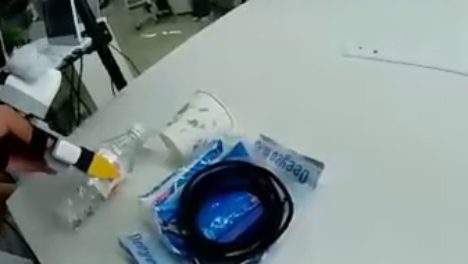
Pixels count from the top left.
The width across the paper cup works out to 6 cm.
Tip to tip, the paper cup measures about 9 cm.
